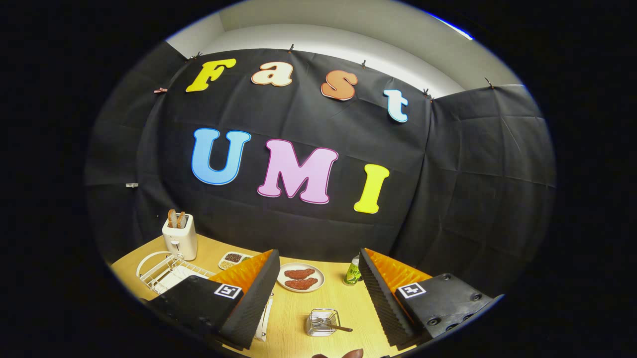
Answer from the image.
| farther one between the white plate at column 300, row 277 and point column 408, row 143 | point column 408, row 143 |
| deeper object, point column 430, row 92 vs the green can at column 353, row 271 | point column 430, row 92 |
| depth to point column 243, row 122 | 65.7 cm |
